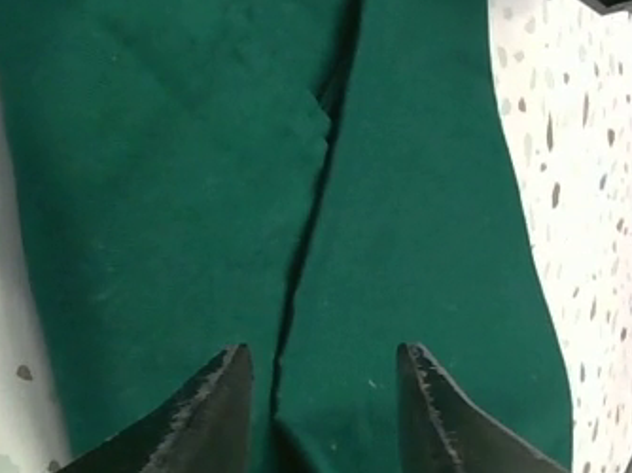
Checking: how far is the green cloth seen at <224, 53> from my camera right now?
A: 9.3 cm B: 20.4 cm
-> B
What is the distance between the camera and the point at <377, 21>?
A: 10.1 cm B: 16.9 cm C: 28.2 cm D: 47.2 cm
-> C
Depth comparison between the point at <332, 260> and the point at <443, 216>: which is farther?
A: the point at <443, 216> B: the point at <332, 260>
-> A
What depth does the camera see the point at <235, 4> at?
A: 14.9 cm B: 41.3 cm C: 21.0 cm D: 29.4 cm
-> C
